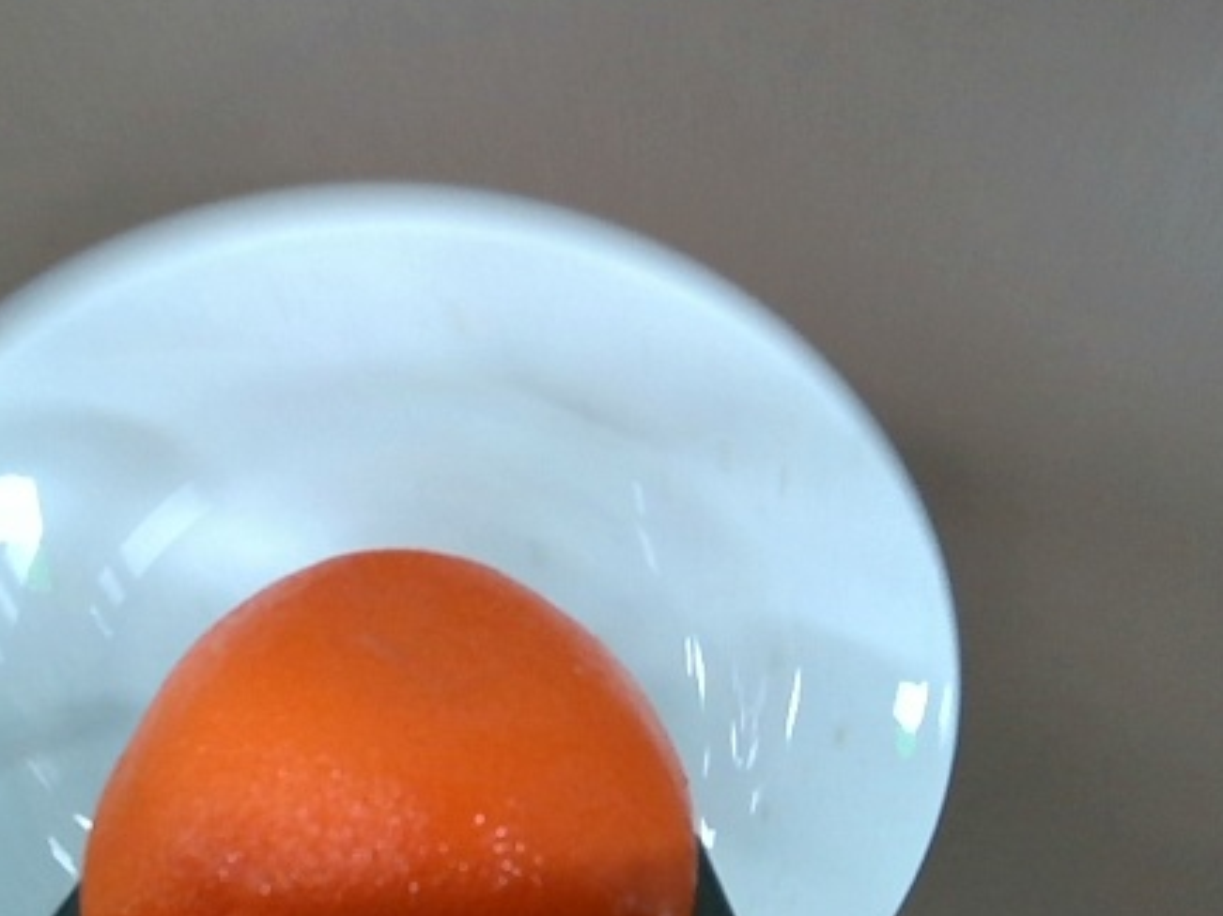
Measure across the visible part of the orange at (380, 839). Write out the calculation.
Real size ≈ 6.9 cm
Opposite edges: (91, 839), (694, 839)
Size in pixels = 694 - 91 = 603 px
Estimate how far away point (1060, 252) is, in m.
0.225
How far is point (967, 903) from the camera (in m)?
0.280
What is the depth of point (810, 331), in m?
0.229
